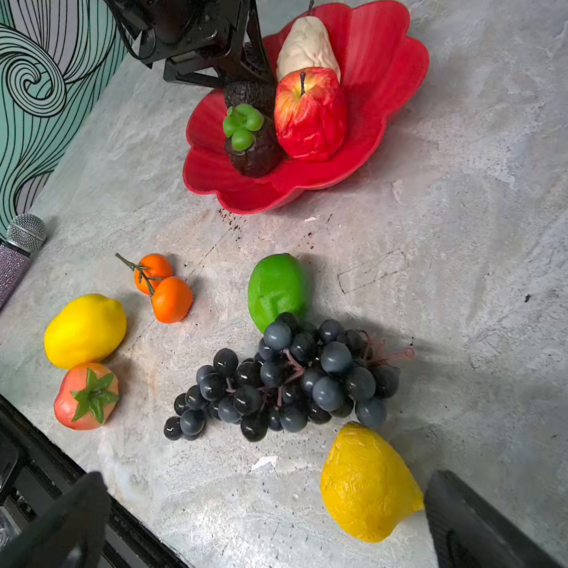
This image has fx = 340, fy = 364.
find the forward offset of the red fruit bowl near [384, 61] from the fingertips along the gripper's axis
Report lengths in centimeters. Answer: 32.8 centimeters
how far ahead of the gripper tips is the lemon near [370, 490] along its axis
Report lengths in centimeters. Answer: 5.0 centimeters
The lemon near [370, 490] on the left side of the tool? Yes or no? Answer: no
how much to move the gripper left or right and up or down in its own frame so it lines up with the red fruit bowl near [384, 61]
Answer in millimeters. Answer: right 119 millimeters, then up 131 millimeters
